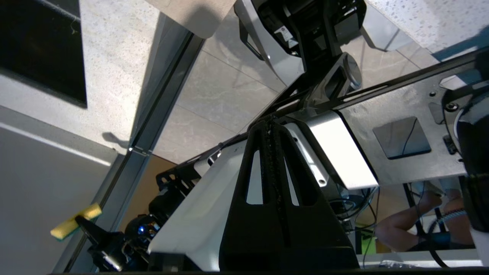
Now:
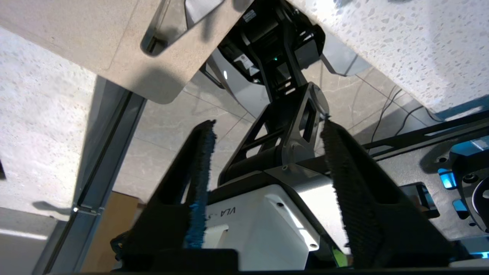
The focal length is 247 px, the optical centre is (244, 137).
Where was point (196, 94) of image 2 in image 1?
[237, 66]
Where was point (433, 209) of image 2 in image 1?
[426, 145]
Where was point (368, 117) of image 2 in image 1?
hidden
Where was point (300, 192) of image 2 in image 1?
[311, 127]
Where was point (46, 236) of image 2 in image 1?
[109, 164]
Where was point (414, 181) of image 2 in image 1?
[407, 116]
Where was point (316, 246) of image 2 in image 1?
[324, 183]
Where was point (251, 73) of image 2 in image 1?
[290, 45]
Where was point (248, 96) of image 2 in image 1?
[286, 68]
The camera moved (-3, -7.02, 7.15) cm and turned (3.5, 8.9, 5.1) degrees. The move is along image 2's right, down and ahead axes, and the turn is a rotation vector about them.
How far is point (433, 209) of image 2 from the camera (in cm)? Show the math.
Same point in image 1: (426, 145)
Lens distortion: small
Without the rotation = (426, 145) rotated by (-3.5, -8.9, -5.1) degrees = (373, 146)
Shift in y = 146 - 209 = -63 px
Pixels from centre = 146 - 137 = 9 px
Depth = (focal length * move down - pixels from centre * move ahead) / shift = (247 * (-7.02) - 9 * 7.15) / (-63) = (-1733.94 - 64.35) / (-63) = -1798.29 / (-63) = 28.5 cm
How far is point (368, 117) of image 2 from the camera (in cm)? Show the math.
Same point in image 1: hidden, so can't triangulate
Depth ≈ 143.3 cm
